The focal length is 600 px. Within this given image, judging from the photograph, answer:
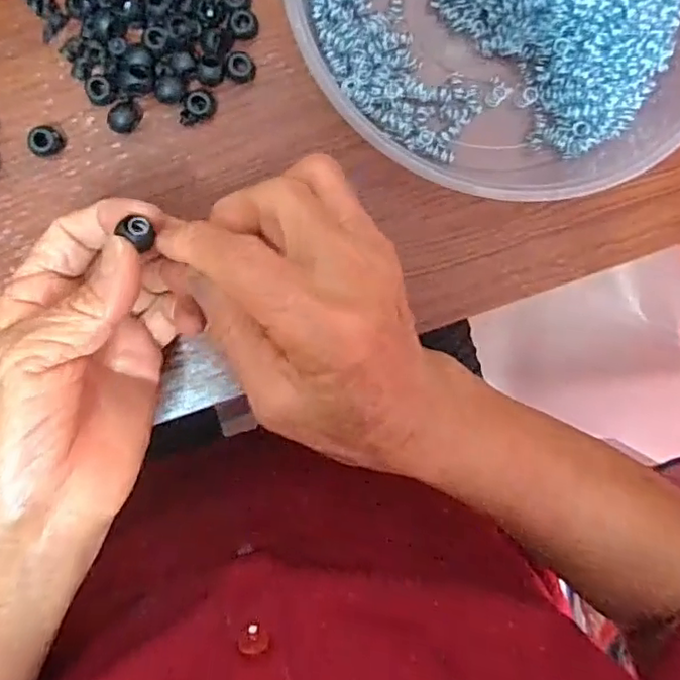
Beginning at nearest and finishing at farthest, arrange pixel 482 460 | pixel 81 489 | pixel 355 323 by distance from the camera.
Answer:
pixel 355 323, pixel 81 489, pixel 482 460

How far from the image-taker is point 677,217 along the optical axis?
0.326m

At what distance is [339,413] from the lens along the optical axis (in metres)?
0.214

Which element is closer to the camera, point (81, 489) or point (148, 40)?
point (81, 489)

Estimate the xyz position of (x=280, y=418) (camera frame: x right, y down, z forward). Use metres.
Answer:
(-0.022, 0.024, 0.222)

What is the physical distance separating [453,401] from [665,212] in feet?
0.570

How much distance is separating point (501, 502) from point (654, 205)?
0.181 metres

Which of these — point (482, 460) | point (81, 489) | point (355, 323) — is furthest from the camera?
point (482, 460)

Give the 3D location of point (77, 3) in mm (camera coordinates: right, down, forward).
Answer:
(-133, -169, 266)

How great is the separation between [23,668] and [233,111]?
9.94 inches

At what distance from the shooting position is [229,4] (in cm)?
27.0

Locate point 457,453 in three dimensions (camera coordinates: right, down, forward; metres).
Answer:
(0.044, 0.039, 0.253)

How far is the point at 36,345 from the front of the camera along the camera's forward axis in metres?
0.212

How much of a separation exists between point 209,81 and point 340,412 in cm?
17.6

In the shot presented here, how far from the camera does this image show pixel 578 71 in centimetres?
28.8

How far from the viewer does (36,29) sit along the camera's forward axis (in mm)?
269

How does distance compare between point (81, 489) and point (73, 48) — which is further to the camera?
point (73, 48)

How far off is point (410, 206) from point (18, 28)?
22.0cm

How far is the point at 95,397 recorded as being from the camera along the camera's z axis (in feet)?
0.792

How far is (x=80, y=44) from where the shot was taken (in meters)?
0.270

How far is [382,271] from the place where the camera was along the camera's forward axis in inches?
8.47

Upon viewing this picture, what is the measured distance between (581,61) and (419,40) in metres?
0.082

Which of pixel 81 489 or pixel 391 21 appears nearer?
pixel 81 489
